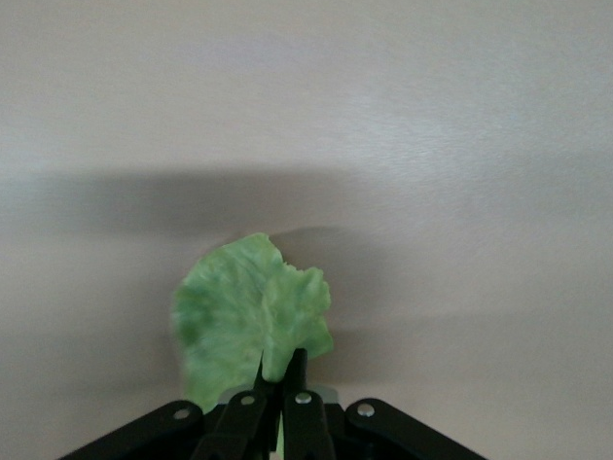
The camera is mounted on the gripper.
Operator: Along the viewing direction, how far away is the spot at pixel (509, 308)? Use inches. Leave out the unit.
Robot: 7.1
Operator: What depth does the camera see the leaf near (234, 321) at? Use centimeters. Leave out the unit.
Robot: 17.1
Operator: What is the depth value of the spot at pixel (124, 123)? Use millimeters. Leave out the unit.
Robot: 169
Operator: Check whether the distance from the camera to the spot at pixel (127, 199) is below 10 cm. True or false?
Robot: false
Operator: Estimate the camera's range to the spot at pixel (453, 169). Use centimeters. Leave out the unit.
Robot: 17.1
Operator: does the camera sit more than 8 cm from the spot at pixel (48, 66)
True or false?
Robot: true
